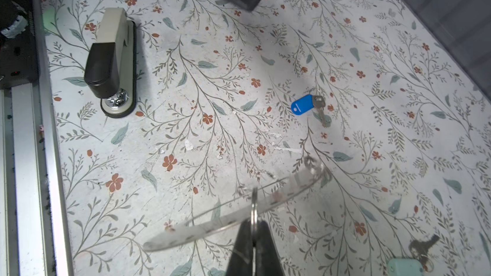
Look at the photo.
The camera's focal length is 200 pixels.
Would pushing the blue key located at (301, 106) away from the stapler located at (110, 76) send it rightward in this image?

yes

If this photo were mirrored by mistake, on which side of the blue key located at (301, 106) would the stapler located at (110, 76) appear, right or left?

right

